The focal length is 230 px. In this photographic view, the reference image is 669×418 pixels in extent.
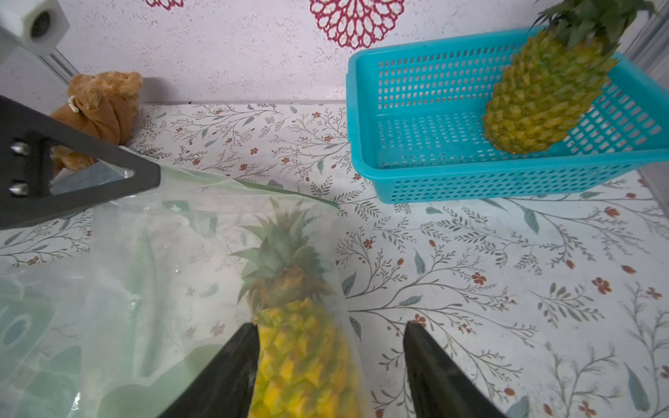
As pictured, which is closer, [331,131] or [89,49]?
[331,131]

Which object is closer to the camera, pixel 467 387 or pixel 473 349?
pixel 467 387

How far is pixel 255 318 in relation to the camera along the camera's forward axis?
19.3 cm

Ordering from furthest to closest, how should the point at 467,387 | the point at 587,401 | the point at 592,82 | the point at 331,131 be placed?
the point at 331,131
the point at 592,82
the point at 587,401
the point at 467,387

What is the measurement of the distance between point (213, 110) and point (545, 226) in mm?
663

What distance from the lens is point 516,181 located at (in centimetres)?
28.4

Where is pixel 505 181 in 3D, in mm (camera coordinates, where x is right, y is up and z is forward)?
(211, 27, 284)

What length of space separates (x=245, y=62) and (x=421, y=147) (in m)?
0.421

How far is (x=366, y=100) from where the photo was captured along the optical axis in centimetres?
43.3

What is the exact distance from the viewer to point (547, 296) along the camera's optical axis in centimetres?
26.7

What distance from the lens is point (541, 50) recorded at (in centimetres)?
27.9

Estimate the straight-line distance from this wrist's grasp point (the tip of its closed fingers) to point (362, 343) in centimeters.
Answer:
20.1

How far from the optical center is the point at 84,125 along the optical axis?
438mm

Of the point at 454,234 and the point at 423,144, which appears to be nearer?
the point at 454,234

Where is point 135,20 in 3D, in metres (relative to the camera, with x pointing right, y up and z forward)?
(-0.411, 0.359, 0.487)

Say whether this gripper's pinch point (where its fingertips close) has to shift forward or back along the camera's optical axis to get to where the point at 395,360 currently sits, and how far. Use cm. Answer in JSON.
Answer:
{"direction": "forward", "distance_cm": 16.0}

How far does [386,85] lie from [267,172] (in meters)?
0.263

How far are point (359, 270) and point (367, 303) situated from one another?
0.131 ft

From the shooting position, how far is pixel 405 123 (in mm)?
447

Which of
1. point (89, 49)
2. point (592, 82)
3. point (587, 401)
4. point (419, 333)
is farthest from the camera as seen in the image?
point (89, 49)

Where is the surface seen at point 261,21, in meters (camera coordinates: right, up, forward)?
(-0.136, 0.332, 0.453)

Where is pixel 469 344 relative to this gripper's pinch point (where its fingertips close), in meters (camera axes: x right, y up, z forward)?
(0.149, -0.091, 0.159)

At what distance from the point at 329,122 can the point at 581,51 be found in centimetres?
35.7

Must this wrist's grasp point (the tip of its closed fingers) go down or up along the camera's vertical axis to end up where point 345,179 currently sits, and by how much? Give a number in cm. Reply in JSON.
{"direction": "up", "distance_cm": 9.0}

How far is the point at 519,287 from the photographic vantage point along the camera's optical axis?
27.6 centimetres

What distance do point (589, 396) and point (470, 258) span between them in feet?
0.479

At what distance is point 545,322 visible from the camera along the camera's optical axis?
0.255 meters
